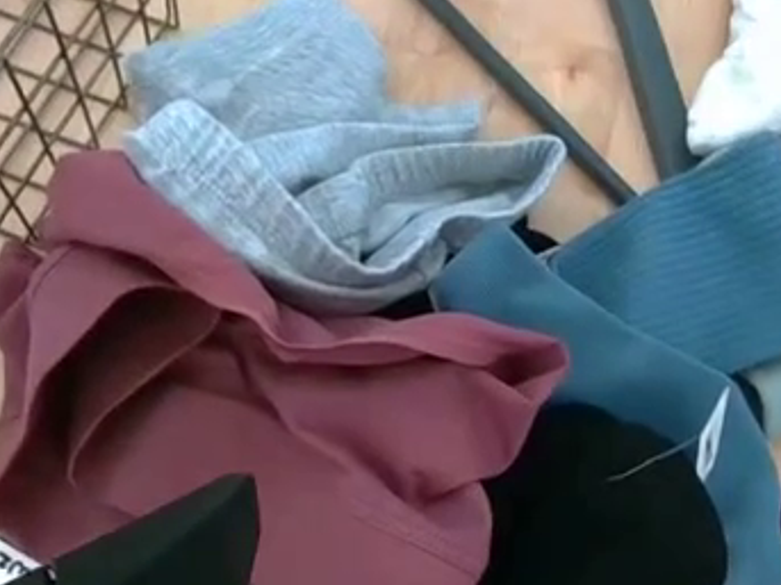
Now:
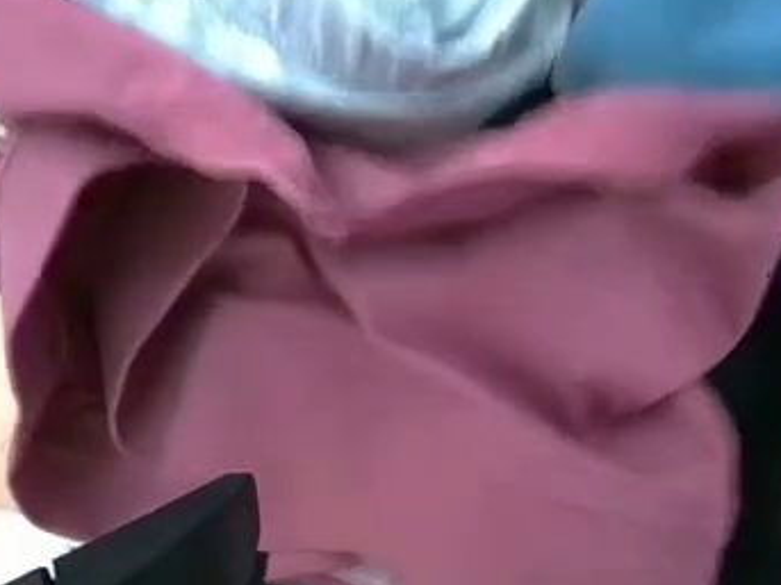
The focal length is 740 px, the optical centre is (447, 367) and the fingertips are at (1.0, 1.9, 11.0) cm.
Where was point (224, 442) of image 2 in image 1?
[158, 488]
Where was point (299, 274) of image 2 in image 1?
[237, 380]
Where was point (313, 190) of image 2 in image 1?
[277, 331]
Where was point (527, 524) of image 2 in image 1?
[362, 557]
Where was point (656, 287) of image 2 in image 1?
[467, 424]
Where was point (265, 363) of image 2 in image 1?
[202, 437]
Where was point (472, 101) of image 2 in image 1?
[376, 297]
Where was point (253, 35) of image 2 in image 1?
[254, 232]
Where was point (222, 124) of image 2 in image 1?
[230, 283]
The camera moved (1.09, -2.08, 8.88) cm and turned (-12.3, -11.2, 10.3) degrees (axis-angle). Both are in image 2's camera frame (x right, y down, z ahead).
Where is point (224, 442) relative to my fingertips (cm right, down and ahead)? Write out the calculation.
In image 1: (158, 488)
Lens distortion: small
Corrected for the turn = (158, 488) rotated by (12.3, 11.2, -10.3) degrees = (328, 360)
Disparity in x = 328 - 224 = 104 px
Pixels from centre = 328 - 447 = -119 px
Depth = (focal length * move right - pixels from centre * move ahead) / disparity = (740 * 1.09 - (-119) * 8.88) / 104 = (806.6 - (-1056.72)) / 104 = 1863.32 / 104 = 17.9 cm
Right of the camera = (x - centre x) * depth / focal length = (224 - 447) * 17.9 / 740 = -5.4 cm
Down from the camera = (y - centre y) * depth / focal length = (442 - 367) * 17.9 / 740 = 1.8 cm
From the fingertips = (right, down, depth) - fingertips = (-5.4, 1.8, 17.9) - (1.0, 1.9, 11.0) = (-6.4, -0.1, 6.9) cm
Between the fingers? no
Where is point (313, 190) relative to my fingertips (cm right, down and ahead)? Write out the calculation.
In image 1: (277, 331)
Lens distortion: small
Corrected for the turn = (277, 331) rotated by (12.3, 11.2, -10.3) degrees = (403, 190)
Disparity in x = 403 - 313 = 90 px
Pixels from centre = 403 - 447 = -44 px
Depth = (focal length * move right - pixels from centre * move ahead) / disparity = (740 * 1.09 - (-44) * 8.88) / 90 = (806.6 - (-390.72)) / 90 = 1197.32 / 90 = 13.3 cm
Right of the camera = (x - centre x) * depth / focal length = (313 - 447) * 13.3 / 740 = -2.4 cm
Down from the camera = (y - centre y) * depth / focal length = (190 - 367) * 13.3 / 740 = -3.2 cm
From the fingertips = (right, down, depth) - fingertips = (-2.4, -3.2, 13.3) - (1.0, 1.9, 11.0) = (-3.4, -5.1, 2.3) cm
Between the fingers? no
